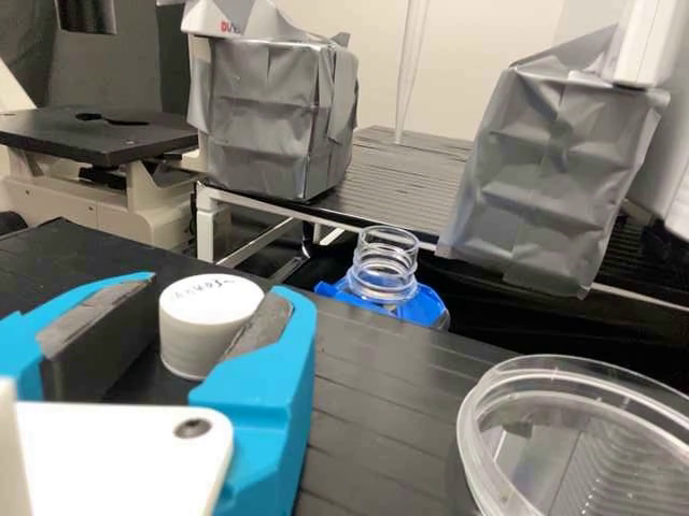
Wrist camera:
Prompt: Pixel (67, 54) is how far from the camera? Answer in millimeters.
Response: 822

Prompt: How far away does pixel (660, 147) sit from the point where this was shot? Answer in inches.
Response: 11.5

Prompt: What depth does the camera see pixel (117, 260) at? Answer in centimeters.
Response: 25.5

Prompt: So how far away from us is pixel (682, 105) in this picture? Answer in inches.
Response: 10.9

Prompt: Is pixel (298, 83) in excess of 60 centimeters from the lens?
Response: no

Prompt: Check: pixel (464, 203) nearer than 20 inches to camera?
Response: yes

